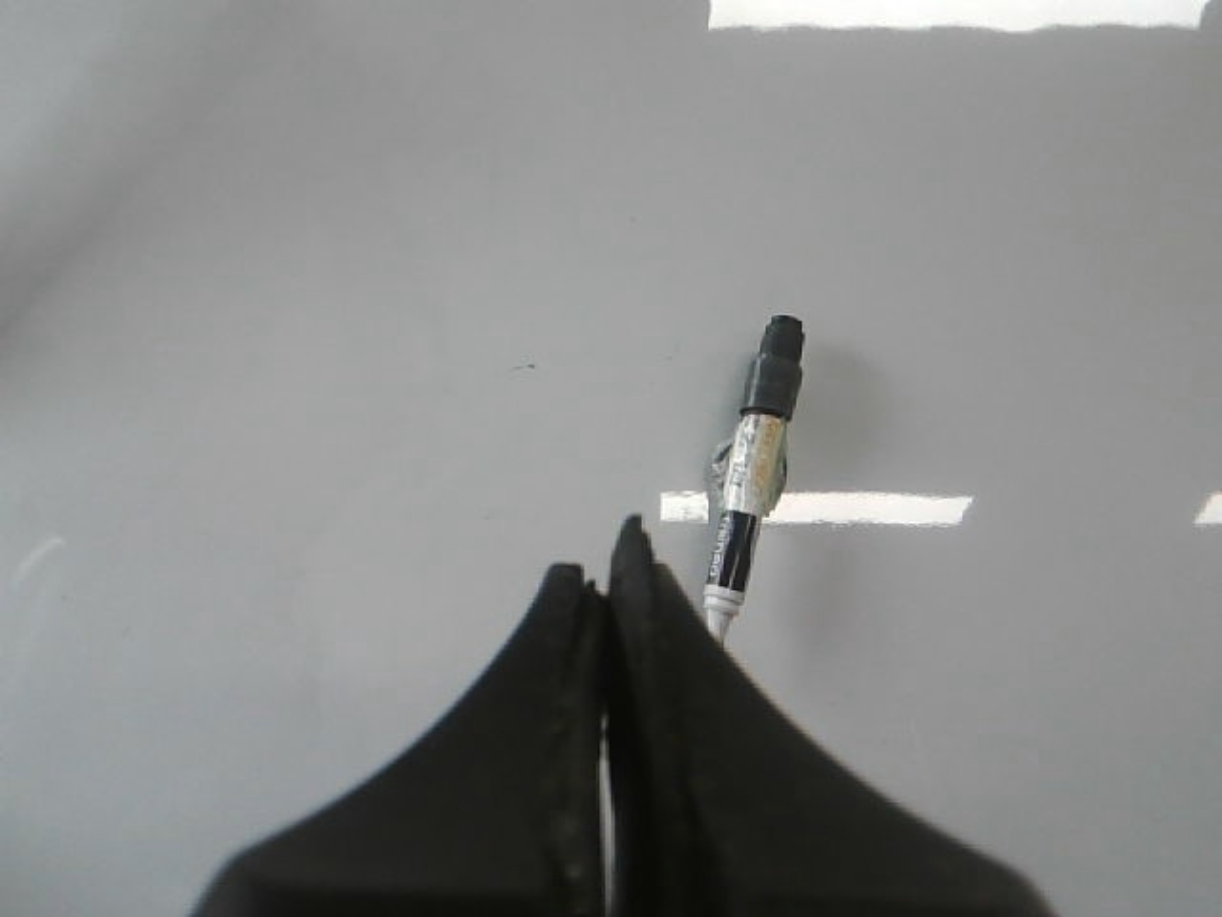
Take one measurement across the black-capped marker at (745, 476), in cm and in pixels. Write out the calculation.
Actual span ≈ 2.8 cm
Opposite edges: (713, 472), (785, 483)
Span in pixels = √((785 - 713)² + (483 - 472)²) = 73 px
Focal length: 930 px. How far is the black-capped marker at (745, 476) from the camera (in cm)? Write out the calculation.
Depth = focal length · actual span / span in pixels = 930 · 2.8 / 73 = 35.7 cm
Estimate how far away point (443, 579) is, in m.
0.363
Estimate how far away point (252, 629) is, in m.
0.358
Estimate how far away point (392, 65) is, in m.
0.401
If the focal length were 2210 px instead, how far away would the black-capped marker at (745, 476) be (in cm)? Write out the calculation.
Depth = focal length · actual span / span in pixels = 2210 · 2.8 / 73 = 84.8 cm
